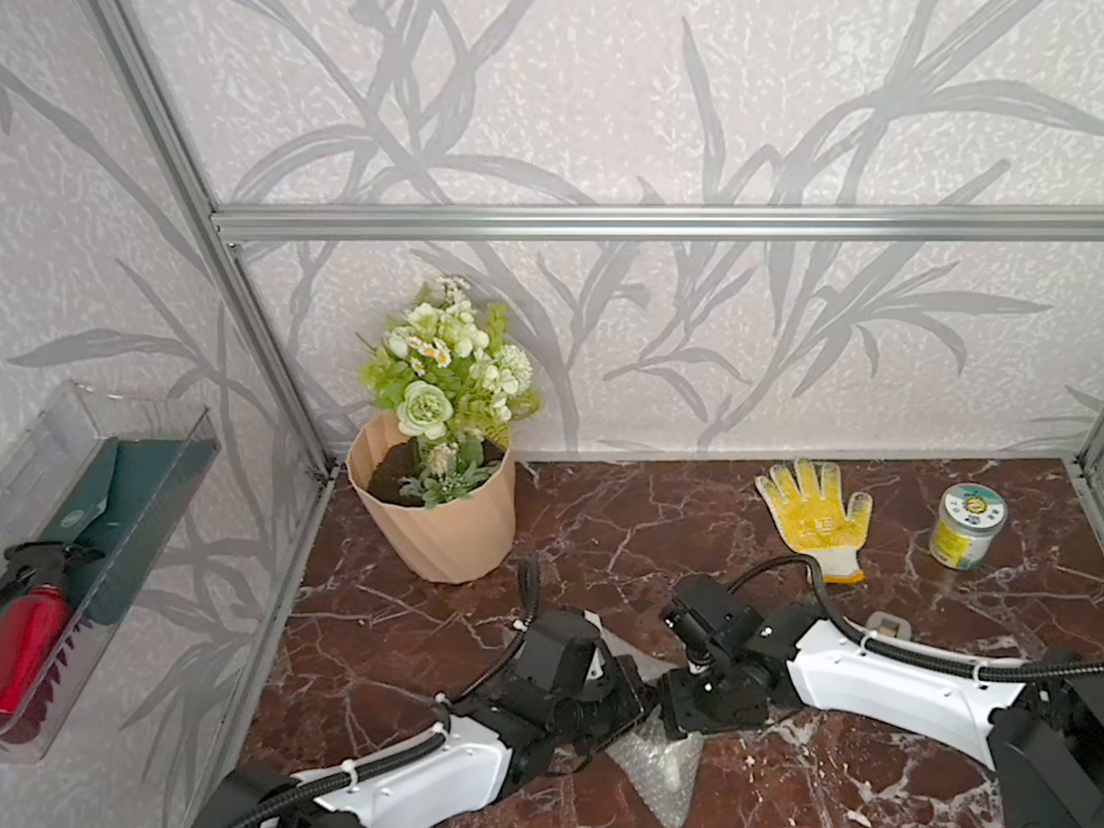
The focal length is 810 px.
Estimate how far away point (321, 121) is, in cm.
88.7
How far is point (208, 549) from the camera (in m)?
1.00
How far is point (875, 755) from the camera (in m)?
0.93
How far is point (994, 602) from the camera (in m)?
1.07
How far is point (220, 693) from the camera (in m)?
1.02
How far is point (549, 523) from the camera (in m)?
1.16
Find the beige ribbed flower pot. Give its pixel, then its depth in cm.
(463, 542), 98.3 cm
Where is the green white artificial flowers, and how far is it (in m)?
(445, 364), 0.917 m
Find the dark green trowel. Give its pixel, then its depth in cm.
(118, 507), 74.6 cm
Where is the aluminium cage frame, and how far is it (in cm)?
(236, 229), 94.9 cm
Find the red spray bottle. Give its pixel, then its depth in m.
(3, 692), 0.573 m
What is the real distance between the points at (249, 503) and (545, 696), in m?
0.63
